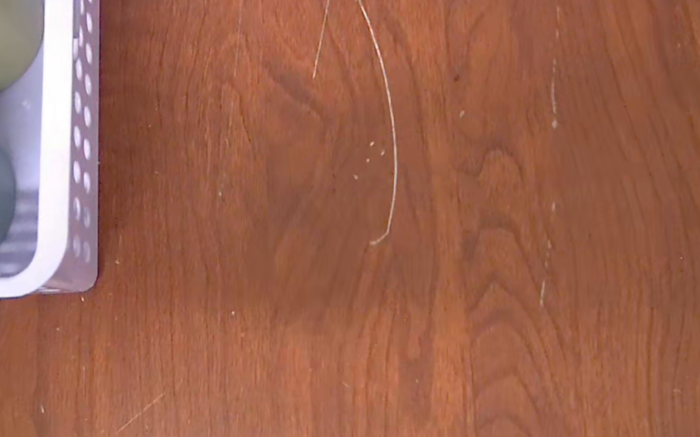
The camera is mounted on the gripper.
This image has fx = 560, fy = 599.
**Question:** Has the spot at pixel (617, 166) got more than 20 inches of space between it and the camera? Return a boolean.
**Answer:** False

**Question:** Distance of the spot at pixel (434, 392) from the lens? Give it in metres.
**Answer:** 0.249 metres, roughly.

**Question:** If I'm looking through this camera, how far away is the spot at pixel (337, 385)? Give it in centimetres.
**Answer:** 24.4 centimetres, roughly.

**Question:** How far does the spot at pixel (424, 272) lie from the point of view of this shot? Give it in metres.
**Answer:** 0.258 metres or so.

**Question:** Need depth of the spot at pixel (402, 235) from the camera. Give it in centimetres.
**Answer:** Its depth is about 26.0 centimetres.

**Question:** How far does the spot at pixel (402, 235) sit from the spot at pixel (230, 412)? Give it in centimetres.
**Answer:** Around 10.5 centimetres, point to point.

